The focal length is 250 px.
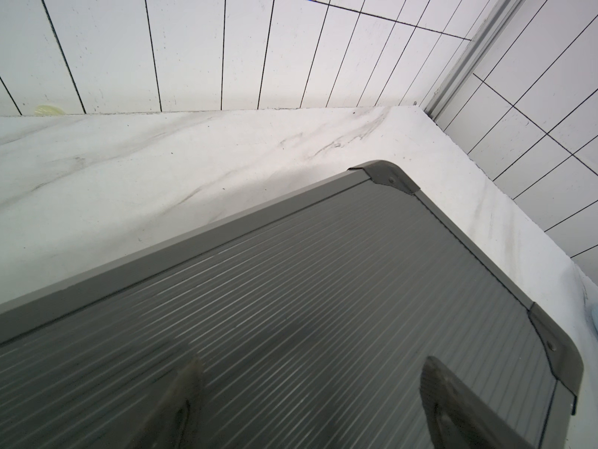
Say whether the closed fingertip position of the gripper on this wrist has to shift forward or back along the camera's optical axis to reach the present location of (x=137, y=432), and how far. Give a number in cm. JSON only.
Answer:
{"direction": "back", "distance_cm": 3.3}

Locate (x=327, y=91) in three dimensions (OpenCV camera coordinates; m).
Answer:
(0.050, -0.212, 0.427)

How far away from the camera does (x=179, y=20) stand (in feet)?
0.871

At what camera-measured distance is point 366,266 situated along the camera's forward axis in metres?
0.158

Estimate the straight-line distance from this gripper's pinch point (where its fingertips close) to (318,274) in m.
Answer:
0.058

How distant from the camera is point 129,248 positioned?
0.210 metres

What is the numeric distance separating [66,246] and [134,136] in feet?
0.437

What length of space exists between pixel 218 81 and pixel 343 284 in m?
0.302

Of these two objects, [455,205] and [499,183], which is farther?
[499,183]

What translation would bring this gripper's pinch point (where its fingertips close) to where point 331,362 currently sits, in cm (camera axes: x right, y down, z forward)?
(1.7, 1.9, 4.0)

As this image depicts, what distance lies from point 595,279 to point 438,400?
24.24 inches

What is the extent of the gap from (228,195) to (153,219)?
0.075 meters

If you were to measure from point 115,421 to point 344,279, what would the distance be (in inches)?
4.72

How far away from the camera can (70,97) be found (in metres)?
0.264

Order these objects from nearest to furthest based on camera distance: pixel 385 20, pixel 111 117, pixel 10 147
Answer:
pixel 10 147 → pixel 111 117 → pixel 385 20

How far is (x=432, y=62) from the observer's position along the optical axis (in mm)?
497

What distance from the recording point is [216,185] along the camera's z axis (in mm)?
274

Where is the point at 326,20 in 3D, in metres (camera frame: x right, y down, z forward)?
(0.038, -0.259, 0.342)

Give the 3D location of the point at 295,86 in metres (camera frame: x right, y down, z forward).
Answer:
(-0.006, -0.199, 0.389)

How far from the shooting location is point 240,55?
319mm

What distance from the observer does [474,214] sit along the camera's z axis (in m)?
0.395

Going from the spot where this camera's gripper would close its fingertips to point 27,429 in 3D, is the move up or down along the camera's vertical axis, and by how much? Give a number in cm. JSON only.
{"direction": "down", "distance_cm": 1.9}

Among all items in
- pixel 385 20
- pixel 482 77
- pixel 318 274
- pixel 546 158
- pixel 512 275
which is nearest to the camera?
pixel 318 274

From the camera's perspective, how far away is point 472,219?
388 mm

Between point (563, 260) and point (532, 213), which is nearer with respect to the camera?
point (563, 260)

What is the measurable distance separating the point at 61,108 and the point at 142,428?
33.6 cm

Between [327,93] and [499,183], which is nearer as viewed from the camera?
[327,93]
